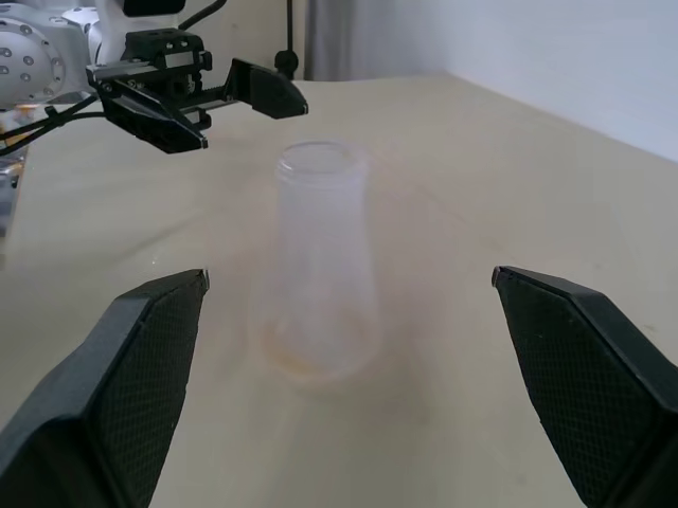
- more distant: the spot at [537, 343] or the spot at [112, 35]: the spot at [112, 35]
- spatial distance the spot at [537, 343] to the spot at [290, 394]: 17.8 centimeters
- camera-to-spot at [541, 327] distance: 8.0 centimeters
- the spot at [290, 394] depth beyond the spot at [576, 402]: 16.6 centimeters
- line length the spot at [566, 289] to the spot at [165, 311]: 7.4 centimeters
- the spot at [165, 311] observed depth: 7.7 centimeters
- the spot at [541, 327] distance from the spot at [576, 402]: 1.5 centimeters
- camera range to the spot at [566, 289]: 7.7 centimeters
